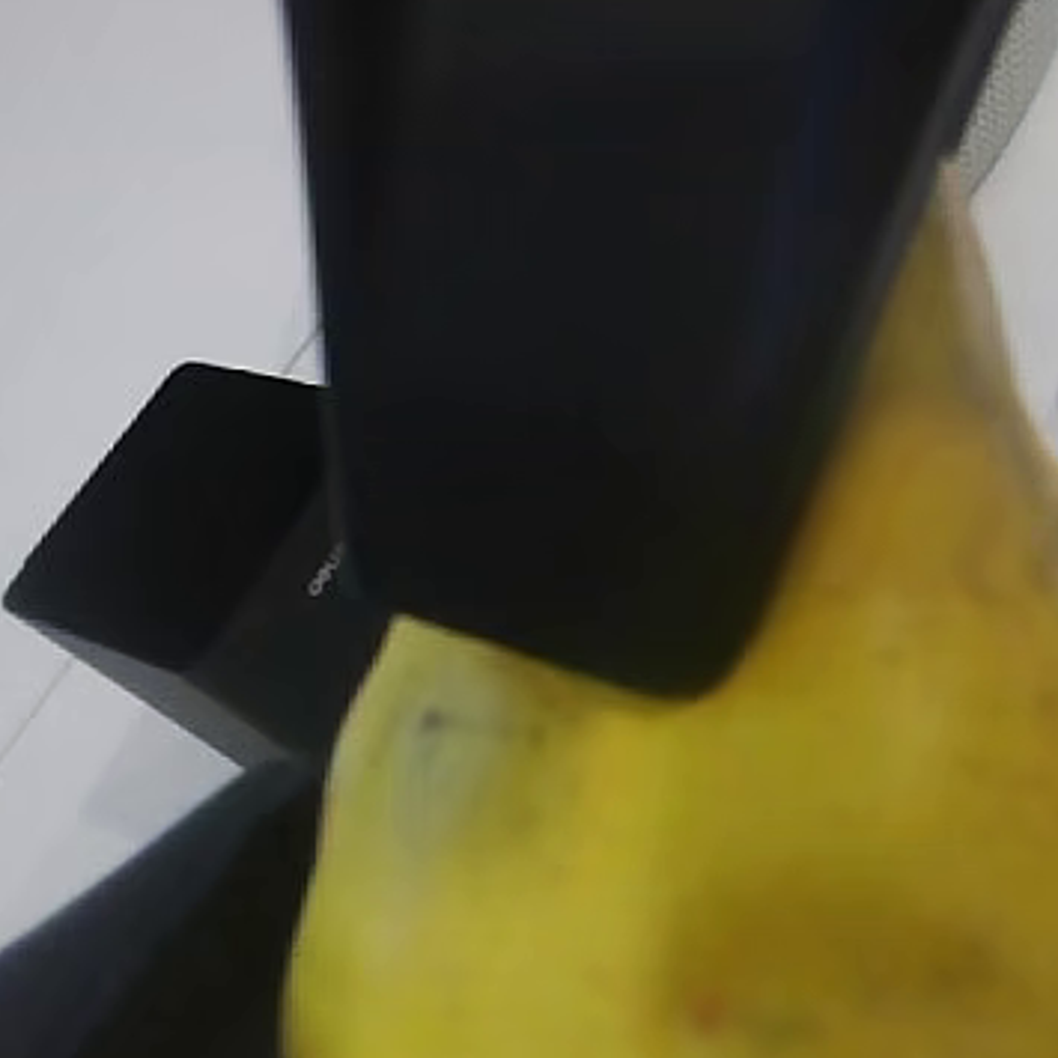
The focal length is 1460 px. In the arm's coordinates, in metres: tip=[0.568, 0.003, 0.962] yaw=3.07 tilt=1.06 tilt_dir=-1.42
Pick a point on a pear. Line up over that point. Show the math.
Pear: at (806, 946)
Going straight down, the gripper lands at: (774, 866)
Gap right in the picture ≈ 0.016 m
Gap up in the picture ≈ -0.021 m
Picture right, in the arm's axes = (cos(yaw), sin(yaw)) = (cos(3.07), sin(3.07)) = (-0.997, 0.072)
Picture up, in the arm's axes = (-sin(yaw), cos(yaw)) = (-0.072, -0.997)
Move = gap right × picture right + gap up × picture up = 0.016 × (-0.997, 0.072) + (-0.021) × (-0.072, -0.997) = (-0.014, 0.022) m
Target = tip + move = (0.568, 0.003) + (-0.014, 0.022) = (0.554, 0.025) m
Distance to move = √((-0.014)² + 0.022²) = 0.026 m
Already lined up (within 0.02 m)? 0.026 ≥ 0.02, so no
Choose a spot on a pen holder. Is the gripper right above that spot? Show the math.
Pen holder: at (195, 561)
Going straight down, the gripper lands at: (774, 866)
Gap right in the picture ≈ -0.176 m
Gap up in the picture ≈ 0.136 m
Picture right, in the arm's axes = (cos(yaw), sin(yaw)) = (cos(3.07), sin(3.07)) = (-0.997, 0.072)
Picture up, in the arm's axes = (-sin(yaw), cos(yaw)) = (-0.072, -0.997)
Move = gap right × picture right + gap up × picture up = -0.176 × (-0.997, 0.072) + 0.136 × (-0.072, -0.997) = (0.166, -0.148) m
Target = tip + move = (0.568, 0.003) + (0.166, -0.148) = (0.734, -0.145) m
Distance to move = √(0.166² + (-0.148)²) = 0.222 m
Lined up (within 0.02 m)? 0.222 ≥ 0.02, so no
